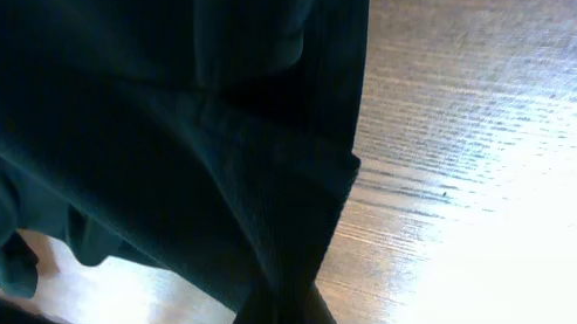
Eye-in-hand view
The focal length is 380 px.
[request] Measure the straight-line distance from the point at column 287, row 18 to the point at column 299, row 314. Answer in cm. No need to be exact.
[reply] 11 cm
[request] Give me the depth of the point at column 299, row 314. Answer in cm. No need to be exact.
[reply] 7 cm
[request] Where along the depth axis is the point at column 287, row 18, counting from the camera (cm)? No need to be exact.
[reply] 14 cm
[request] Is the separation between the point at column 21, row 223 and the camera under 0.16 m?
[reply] no
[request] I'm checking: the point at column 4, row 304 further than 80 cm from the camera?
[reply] no
